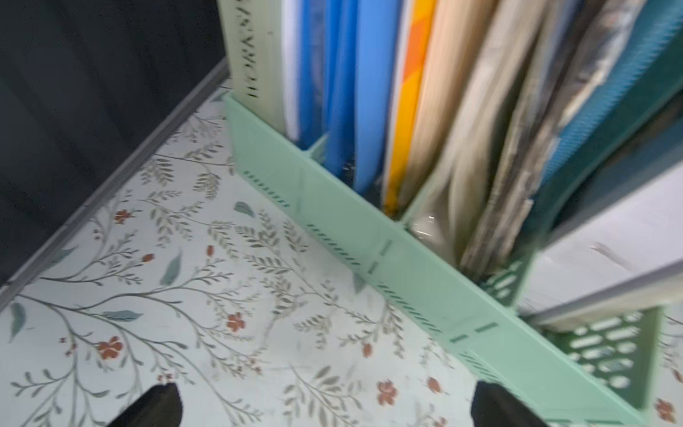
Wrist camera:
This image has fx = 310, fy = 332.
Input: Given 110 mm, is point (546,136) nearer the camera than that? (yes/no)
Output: no
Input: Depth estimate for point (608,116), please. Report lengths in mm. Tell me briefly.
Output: The depth is 179 mm.
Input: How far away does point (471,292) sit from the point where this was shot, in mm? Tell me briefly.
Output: The camera is 192 mm from point (471,292).
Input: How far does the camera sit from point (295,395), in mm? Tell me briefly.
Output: The camera is 225 mm from point (295,395).
